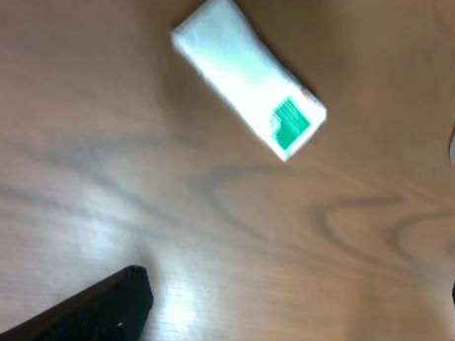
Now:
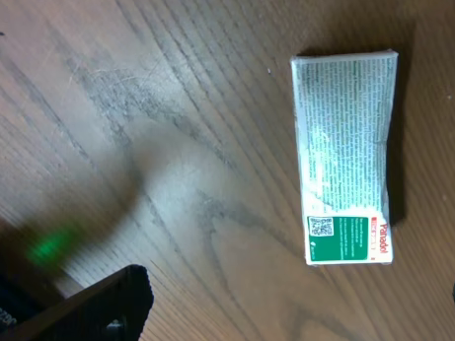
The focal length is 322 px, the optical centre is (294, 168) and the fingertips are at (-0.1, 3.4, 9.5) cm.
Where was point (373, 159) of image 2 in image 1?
[260, 53]
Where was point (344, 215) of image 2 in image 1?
[275, 103]
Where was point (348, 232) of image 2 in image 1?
[287, 112]
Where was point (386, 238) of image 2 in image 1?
[310, 96]
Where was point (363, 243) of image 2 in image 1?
[300, 113]
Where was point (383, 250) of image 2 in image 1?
[315, 106]
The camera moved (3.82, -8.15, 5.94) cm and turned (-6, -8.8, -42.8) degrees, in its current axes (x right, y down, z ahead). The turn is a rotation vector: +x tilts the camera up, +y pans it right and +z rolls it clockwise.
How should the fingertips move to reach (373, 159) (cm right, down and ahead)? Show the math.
Match in image 1: (260, 53)
Lens distortion: small
Corrected for the turn = (260, 53) rotated by (6, 8.8, 42.8) degrees = (410, 40)
Parallax in y = 40 − 159 = -119 px
Pixels from centre = 40 − 168 = -128 px
Depth = (focal length × move down − pixels from centre × move ahead) ÷ parallax = (322 × (-8.15) − (-128) × 5.94) ÷ (-119) = (-2624.3 − (-760.32)) ÷ (-119) = -1863.98 ÷ (-119) = 15.7 cm
Right of the camera = (x − centre x) × depth ÷ focal length = (373 − 294) × 15.7 ÷ 322 = 3.9 cm
Down from the camera = (y − centre y) × depth ÷ focal length = (159 − 168) × 15.7 ÷ 322 = -0.4 cm
From the fingertips = (right, down, depth) − fingertips = (3.9, -0.4, 15.7) − (-0.1, 3.4, 9.5) = (4.0, -3.8, 6.2) cm
Between the fingers? no
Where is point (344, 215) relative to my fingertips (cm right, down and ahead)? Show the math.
Match in image 1: (275, 103)
Lens distortion: small
Corrected for the turn = (275, 103) rotated by (6, 8.8, 42.8) degrees = (384, 92)
Parallax in y = 92 − 215 = -123 px
Pixels from centre = 92 − 168 = -76 px
Depth = (focal length × move down − pixels from centre × move ahead) ÷ parallax = (322 × (-8.15) − (-76) × 5.94) ÷ (-123) = (-2624.3 − (-451.44)) ÷ (-123) = -2172.86 ÷ (-123) = 17.7 cm
Right of the camera = (x − centre x) × depth ÷ focal length = (344 − 294) × 17.7 ÷ 322 = 2.7 cm
Down from the camera = (y − centre y) × depth ÷ focal length = (215 − 168) × 17.7 ÷ 322 = 2.6 cm
From the fingertips = (right, down, depth) − fingertips = (2.7, 2.6, 17.7) − (-0.1, 3.4, 9.5) = (2.8, -0.8, 8.2) cm
Between the fingers? no
